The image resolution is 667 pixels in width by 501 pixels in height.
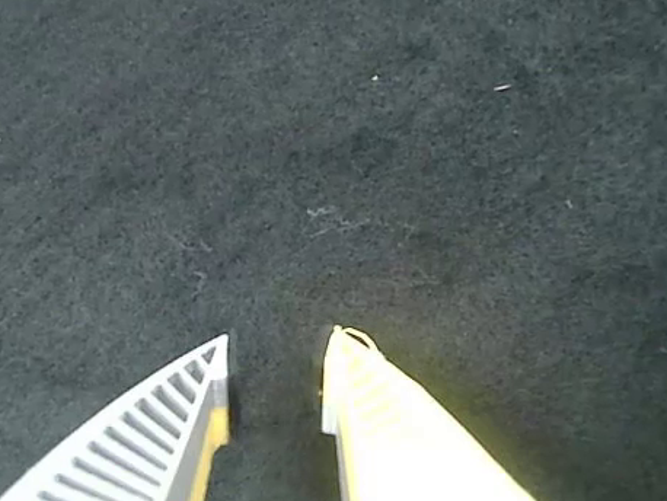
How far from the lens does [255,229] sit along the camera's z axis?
149 millimetres

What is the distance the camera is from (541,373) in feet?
0.47

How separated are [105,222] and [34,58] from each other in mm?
45

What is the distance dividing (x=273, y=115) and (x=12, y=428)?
95 mm

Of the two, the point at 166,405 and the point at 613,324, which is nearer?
the point at 166,405

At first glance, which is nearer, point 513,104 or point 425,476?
point 425,476

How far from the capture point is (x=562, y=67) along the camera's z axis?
0.15 meters

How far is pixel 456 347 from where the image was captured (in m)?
0.14

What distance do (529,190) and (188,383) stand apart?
84 millimetres

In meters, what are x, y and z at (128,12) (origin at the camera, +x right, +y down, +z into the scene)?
(-0.049, -0.058, 0.157)

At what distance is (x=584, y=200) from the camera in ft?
0.49

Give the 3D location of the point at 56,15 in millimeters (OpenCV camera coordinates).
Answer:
(-68, -58, 158)

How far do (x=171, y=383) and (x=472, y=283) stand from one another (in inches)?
2.68

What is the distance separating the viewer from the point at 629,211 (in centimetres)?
14.7

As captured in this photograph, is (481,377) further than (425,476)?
Yes

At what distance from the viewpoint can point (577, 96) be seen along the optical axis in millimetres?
151

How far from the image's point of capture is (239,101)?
153 mm

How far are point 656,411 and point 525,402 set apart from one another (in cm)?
2.6

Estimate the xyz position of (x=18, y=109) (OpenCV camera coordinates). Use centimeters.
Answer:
(-7.7, -3.4, 15.6)

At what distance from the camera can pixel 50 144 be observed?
155 mm

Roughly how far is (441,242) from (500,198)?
0.052ft
